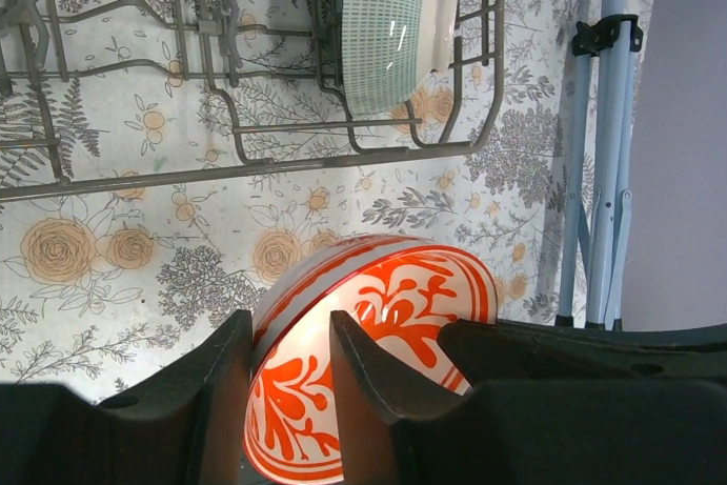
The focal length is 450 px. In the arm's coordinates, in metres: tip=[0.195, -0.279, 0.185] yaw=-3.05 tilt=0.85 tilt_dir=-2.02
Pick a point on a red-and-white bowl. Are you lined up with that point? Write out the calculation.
Red-and-white bowl: pixel (409, 284)
Going straight down, the gripper lands at: (292, 314)
Error right in the image ≈ 0.068 m
Error up in the image ≈ -0.001 m
Image right, in the arm's axes = (cos(yaw), sin(yaw)) = (cos(-3.05), sin(-3.05)) = (-0.996, -0.091)
Image up, in the arm's axes = (-sin(yaw), cos(yaw)) = (0.091, -0.996)
Move = error right * image right + error up * image up = 0.068 * (-0.996, -0.091) + (-0.001) * (0.091, -0.996) = (-0.068, -0.005) m
Target = tip + move = (0.195, -0.279) + (-0.068, -0.005) = (0.127, -0.284) m
Distance to move = sqrt((-0.068)^2 + (-0.005)^2) = 0.068 m
Lined up (within 0.02 m)? 0.068 >= 0.02, so no
